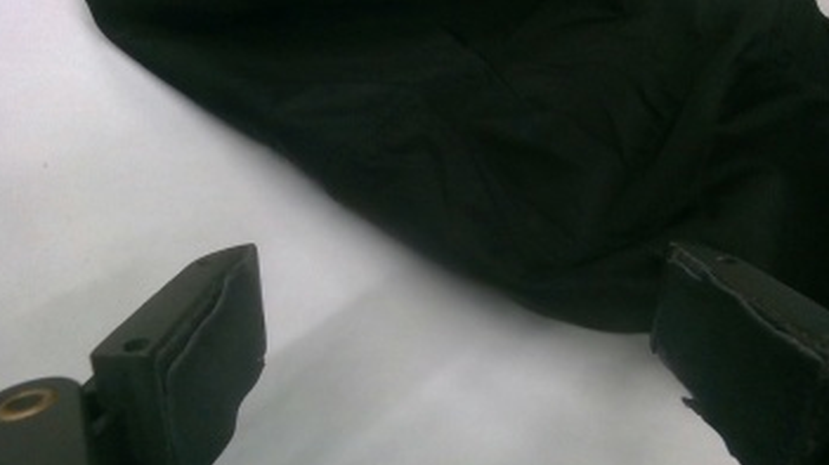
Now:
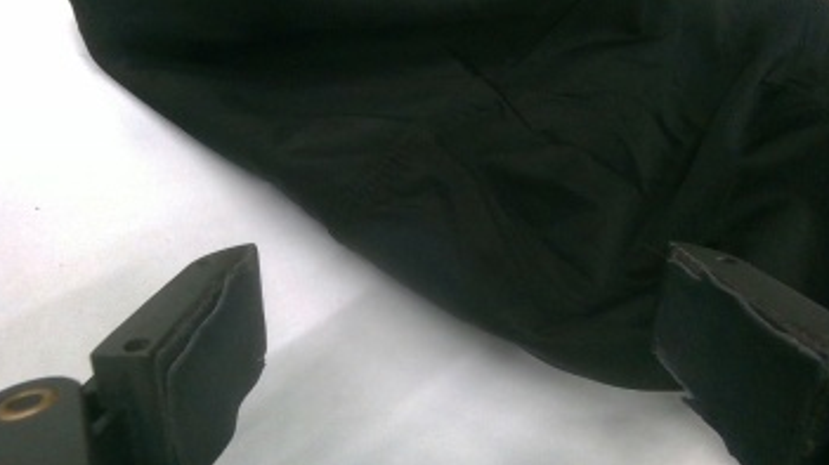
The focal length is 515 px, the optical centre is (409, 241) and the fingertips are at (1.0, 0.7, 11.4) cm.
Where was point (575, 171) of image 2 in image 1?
[560, 136]
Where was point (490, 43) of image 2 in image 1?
[479, 21]
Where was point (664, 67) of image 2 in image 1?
[645, 41]
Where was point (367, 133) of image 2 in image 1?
[361, 100]
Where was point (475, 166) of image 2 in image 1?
[465, 129]
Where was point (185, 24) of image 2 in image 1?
out of view
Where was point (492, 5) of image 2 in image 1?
out of view
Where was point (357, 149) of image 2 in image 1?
[352, 115]
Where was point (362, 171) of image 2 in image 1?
[357, 134]
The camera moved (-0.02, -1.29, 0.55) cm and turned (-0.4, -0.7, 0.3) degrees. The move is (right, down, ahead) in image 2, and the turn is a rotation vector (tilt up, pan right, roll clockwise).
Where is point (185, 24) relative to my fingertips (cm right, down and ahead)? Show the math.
Match in image 1: out of view, so can't triangulate
Depth ≈ 15.1 cm
Right of the camera = (x - centre x) × depth / focal length = (185 - 409) × 15.1 / 515 = -6.6 cm
Down from the camera = (y - centre y) × depth / focal length = (24 - 241) × 15.1 / 515 = -6.4 cm
From the fingertips = (right, down, depth) - fingertips = (-6.6, -6.4, 15.1) - (1.0, 0.7, 11.4) = (-7.6, -7.1, 3.7) cm
Would the fingertips close on that exact spot? no
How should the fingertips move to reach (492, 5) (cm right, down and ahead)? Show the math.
Match in image 1: out of view, so can't triangulate
Depth ≈ 17.5 cm
Right of the camera = (x - centre x) × depth / focal length = (492 - 409) × 17.5 / 515 = 2.8 cm
Down from the camera = (y - centre y) × depth / focal length = (5 - 241) × 17.5 / 515 = -8.0 cm
From the fingertips = (right, down, depth) - fingertips = (2.8, -8.0, 17.5) - (1.0, 0.7, 11.4) = (1.8, -8.7, 6.1) cm
Would the fingertips close on that exact spot? no
